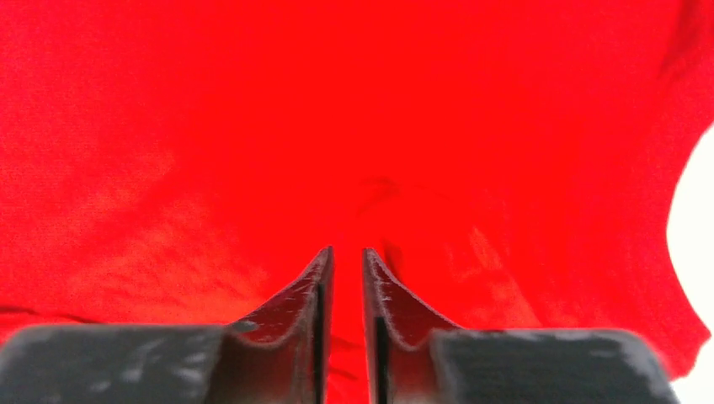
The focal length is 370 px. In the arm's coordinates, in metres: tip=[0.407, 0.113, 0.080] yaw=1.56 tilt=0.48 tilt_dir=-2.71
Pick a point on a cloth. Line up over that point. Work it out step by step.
Cloth: at (337, 109)
Where the gripper would land: (372, 197)
Offset right in the picture ≈ -0.019 m
Offset up in the picture ≈ 0.047 m
Picture right, in the arm's axes = (cos(yaw), sin(yaw)) = (cos(1.56), sin(1.56)) = (0.011, 1.000)
Picture up, in the arm's axes = (-sin(yaw), cos(yaw)) = (-1.000, 0.011)
Move = offset right × picture right + offset up × picture up = -0.019 × (0.011, 1.000) + 0.047 × (-1.000, 0.011) = (-0.047, -0.018) m
New position = tip + move = (0.407, 0.113) + (-0.047, -0.018) = (0.360, 0.095) m
Length of the move = √((-0.047)² + (-0.018)²) = 0.050 m
Lined up to begin with (within 0.02 m)? 0.050 ≥ 0.02, so no
